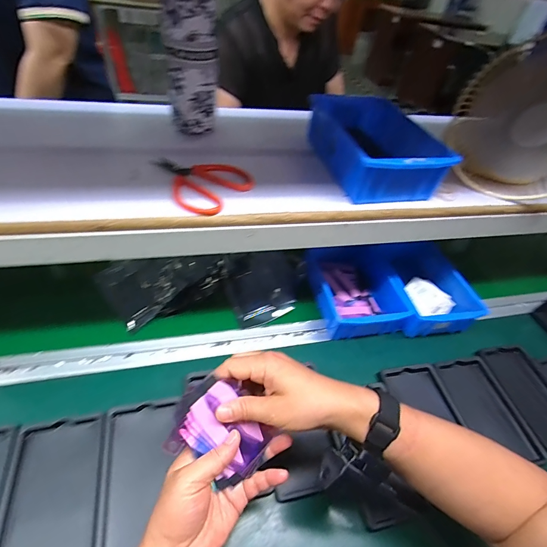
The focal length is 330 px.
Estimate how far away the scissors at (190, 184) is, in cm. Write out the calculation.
Opposite edges: (155, 165), (250, 174)
Physical size across the line of sight ≈ 11.8 cm
Size in pixels = √((250 - 155)² + (174 - 165)²) = 95 px
Distance from the camera = focal length × physical size / size in pixels = 330 × 11.8 / 95 = 41.0 cm
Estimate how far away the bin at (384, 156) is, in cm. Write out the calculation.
Opposite edges: (311, 96), (434, 192)
Physical size across the line of sight ≈ 22.0 cm
Size in pixels = √((434 - 311)² + (192 - 96)²) = 156 px
Distance from the camera = focal length × physical size / size in pixels = 330 × 22.0 / 156 = 46.5 cm
